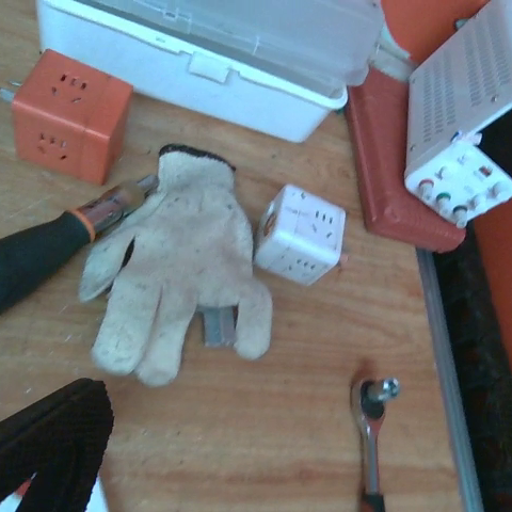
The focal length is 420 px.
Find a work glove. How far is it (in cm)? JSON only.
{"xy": [177, 256], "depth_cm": 27.2}
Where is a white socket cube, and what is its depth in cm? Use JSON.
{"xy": [300, 235], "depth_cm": 31.4}
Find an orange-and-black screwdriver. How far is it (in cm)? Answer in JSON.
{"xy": [6, 269], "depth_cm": 23.3}
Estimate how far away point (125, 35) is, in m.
0.314
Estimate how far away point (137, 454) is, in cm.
25.1
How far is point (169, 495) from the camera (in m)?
0.250
